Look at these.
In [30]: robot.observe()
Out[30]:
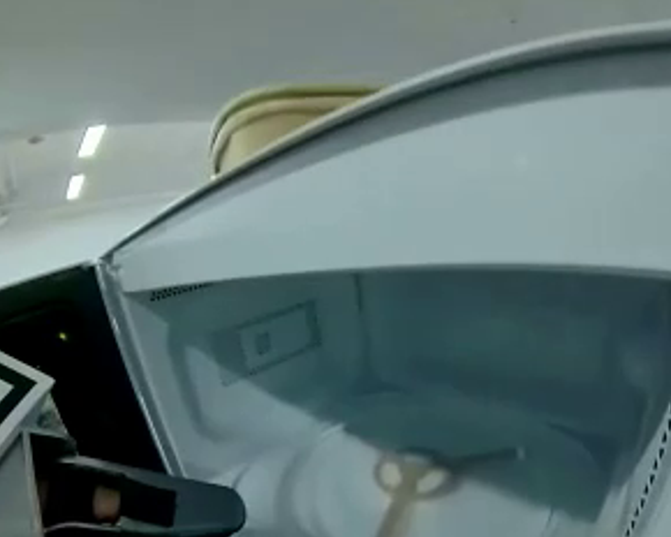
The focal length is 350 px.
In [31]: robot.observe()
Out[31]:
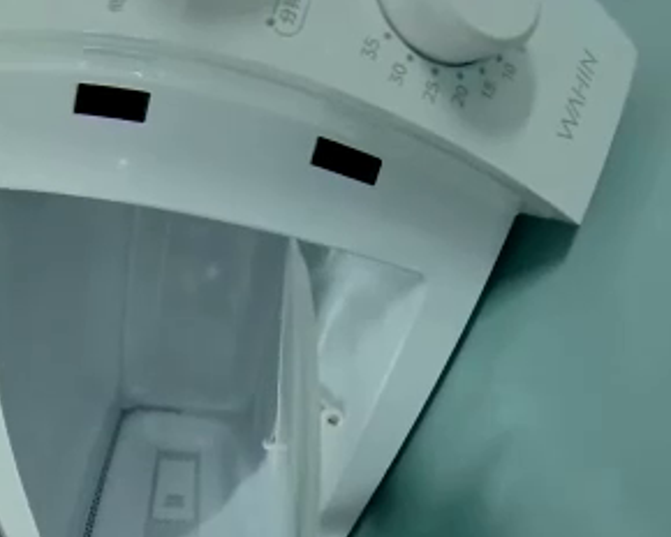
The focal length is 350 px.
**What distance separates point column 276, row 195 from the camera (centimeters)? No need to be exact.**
roughly 12 centimetres

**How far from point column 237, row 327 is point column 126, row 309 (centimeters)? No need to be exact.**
roughly 13 centimetres

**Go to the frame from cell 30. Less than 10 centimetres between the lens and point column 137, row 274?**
no

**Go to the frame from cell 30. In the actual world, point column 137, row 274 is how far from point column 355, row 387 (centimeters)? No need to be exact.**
roughly 29 centimetres

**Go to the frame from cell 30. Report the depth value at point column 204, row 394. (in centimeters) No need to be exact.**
roughly 28 centimetres

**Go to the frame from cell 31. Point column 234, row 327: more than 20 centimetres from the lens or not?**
yes

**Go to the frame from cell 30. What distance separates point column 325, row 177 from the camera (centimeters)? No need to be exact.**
roughly 8 centimetres

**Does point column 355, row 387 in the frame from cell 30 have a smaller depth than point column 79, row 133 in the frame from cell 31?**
no

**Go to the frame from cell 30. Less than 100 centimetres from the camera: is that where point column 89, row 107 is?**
no

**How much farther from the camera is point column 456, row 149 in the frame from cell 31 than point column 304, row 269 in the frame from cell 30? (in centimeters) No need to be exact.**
2 centimetres

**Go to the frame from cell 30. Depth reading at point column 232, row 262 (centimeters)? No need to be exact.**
roughly 12 centimetres

